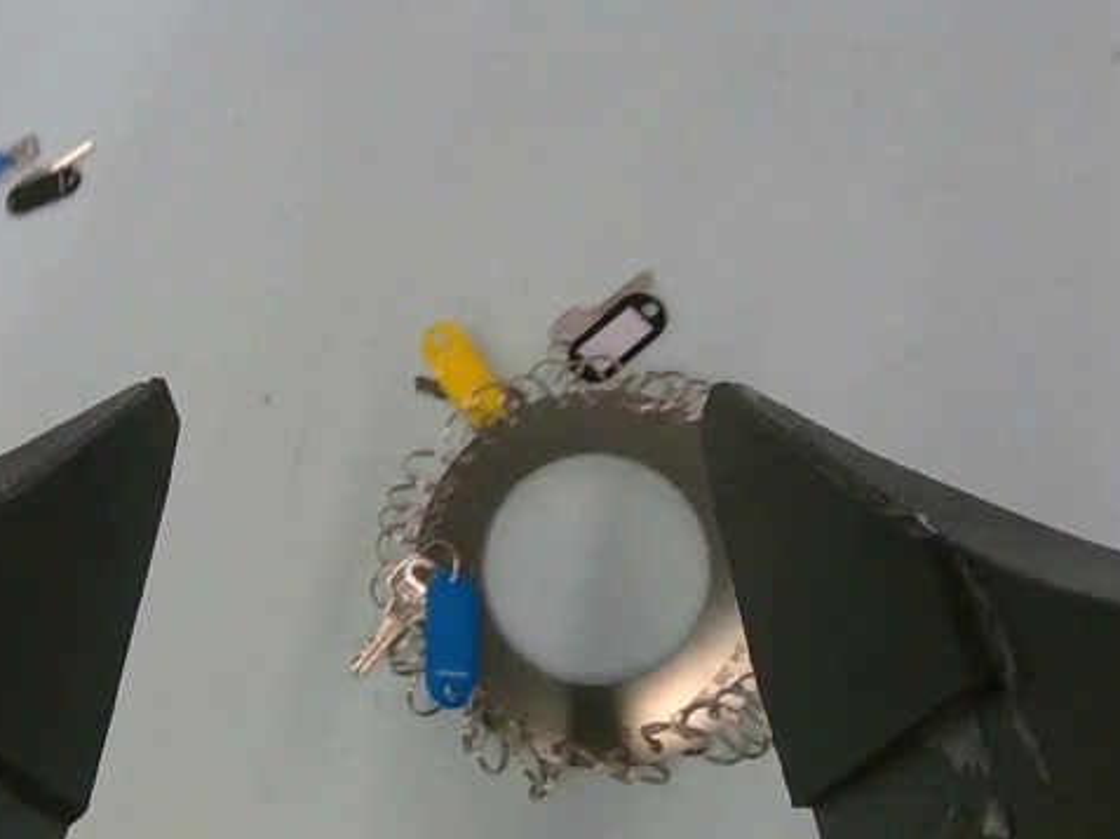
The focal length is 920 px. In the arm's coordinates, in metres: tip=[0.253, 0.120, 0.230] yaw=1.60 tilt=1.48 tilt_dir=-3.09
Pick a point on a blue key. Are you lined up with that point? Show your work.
Blue key: at (451, 612)
Where the gripper would land, going straight down: (620, 675)
Gap right in the picture ≈ -0.056 m
Gap up in the picture ≈ 0.023 m
Picture right, in the arm's axes = (cos(yaw), sin(yaw)) = (cos(1.60), sin(1.60)) = (-0.029, 1.000)
Picture up, in the arm's axes = (-sin(yaw), cos(yaw)) = (-1.000, -0.029)
Move = gap right · picture right + gap up · picture up = -0.056 · (-0.029, 1.000) + 0.023 · (-1.000, -0.029) = (-0.021, -0.057) m
Target = tip + move = (0.253, 0.120) + (-0.021, -0.057) = (0.232, 0.063) m
Length of the move = √((-0.021)² + (-0.057)²) = 0.061 m
Lined up (within 0.02 m)? 0.061 ≥ 0.02, so no
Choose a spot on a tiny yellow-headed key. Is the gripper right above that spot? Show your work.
Tiny yellow-headed key: at (451, 356)
Where the gripper would land, going straight down: (620, 675)
Gap right in the picture ≈ -0.053 m
Gap up in the picture ≈ 0.127 m
Picture right, in the arm's axes = (cos(yaw), sin(yaw)) = (cos(1.60), sin(1.60)) = (-0.029, 1.000)
Picture up, in the arm's axes = (-sin(yaw), cos(yaw)) = (-1.000, -0.029)
Move = gap right · picture right + gap up · picture up = -0.053 · (-0.029, 1.000) + 0.127 · (-1.000, -0.029) = (-0.125, -0.057) m
Target = tip + move = (0.253, 0.120) + (-0.125, -0.057) = (0.128, 0.063) m
Length of the move = √((-0.125)² + (-0.057)²) = 0.137 m
Lined up (within 0.02 m)? 0.137 ≥ 0.02, so no
